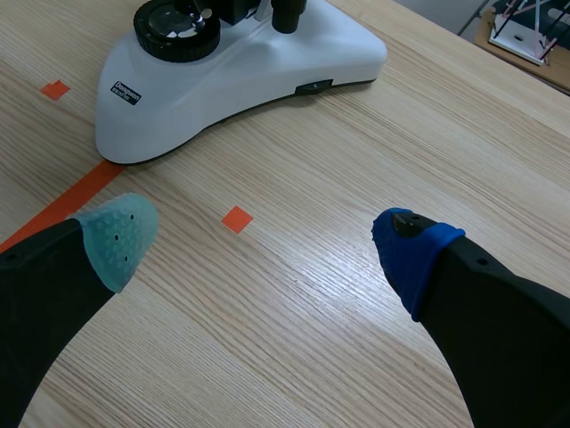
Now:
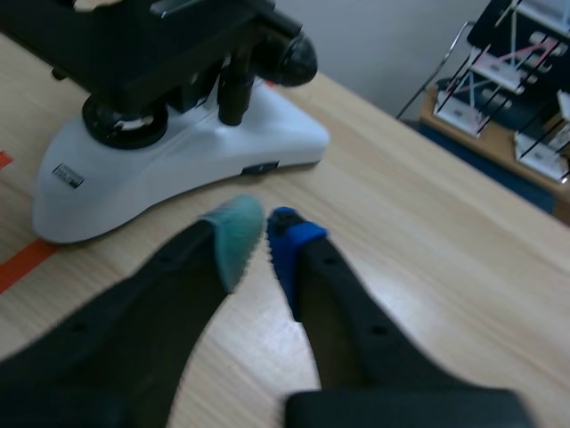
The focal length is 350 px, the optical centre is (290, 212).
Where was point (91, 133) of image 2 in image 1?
[144, 46]
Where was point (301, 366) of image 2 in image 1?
[366, 282]
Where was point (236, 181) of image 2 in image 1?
[288, 102]
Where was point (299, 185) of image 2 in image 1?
[354, 105]
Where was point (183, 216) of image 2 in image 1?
[237, 138]
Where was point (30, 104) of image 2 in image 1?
[78, 33]
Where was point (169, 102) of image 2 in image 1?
[220, 15]
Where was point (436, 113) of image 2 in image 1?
[493, 39]
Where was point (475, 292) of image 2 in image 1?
[548, 214]
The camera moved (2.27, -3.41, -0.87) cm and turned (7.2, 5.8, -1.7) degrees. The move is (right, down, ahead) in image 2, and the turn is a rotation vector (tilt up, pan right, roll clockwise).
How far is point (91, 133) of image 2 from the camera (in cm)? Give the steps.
In image 1: (144, 46)
Lens distortion: small
Without the rotation = (144, 46) rotated by (-7.2, -5.8, 1.7) degrees = (114, 86)
Disparity in y = 86 - 133 = -47 px
Pixels from centre = 86 - 212 = -126 px
Depth = (focal length × move down - pixels from centre × move ahead) / disparity = (350 × (-3.41) - (-126) × (-0.87)) / (-47) = (-1193.5 - 109.62) / (-47) = -1303.12 / (-47) = 27.7 cm
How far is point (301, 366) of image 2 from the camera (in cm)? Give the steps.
In image 1: (366, 282)
Lens distortion: small
Without the rotation = (366, 282) rotated by (-7.2, -5.8, 1.7) degrees = (329, 329)
Disparity in y = 329 - 366 = -37 px
Pixels from centre = 329 - 212 = 117 px
Depth = (focal length × move down - pixels from centre × move ahead) / disparity = (350 × (-3.41) - 117 × (-0.87)) / (-37) = (-1193.5 - (-101.79)) / (-37) = -1091.71 / (-37) = 29.5 cm
